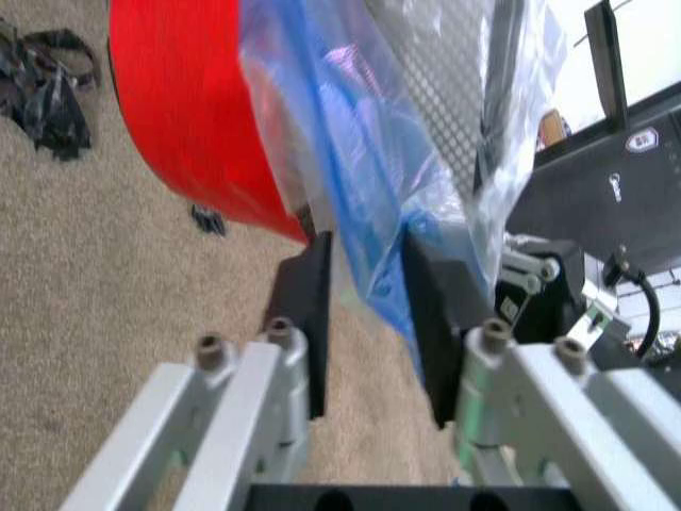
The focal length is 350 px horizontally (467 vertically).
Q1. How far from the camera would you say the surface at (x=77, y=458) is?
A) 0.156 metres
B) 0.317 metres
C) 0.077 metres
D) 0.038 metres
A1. B

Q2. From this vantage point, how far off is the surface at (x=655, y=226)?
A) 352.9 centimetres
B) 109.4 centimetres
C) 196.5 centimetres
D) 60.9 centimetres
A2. D

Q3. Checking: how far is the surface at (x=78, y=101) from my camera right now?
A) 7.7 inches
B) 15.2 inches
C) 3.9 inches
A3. B

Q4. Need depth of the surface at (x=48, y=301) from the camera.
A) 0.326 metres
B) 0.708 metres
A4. A

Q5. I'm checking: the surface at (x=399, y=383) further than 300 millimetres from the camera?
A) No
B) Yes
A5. B

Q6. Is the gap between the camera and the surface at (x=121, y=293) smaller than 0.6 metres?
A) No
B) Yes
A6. B

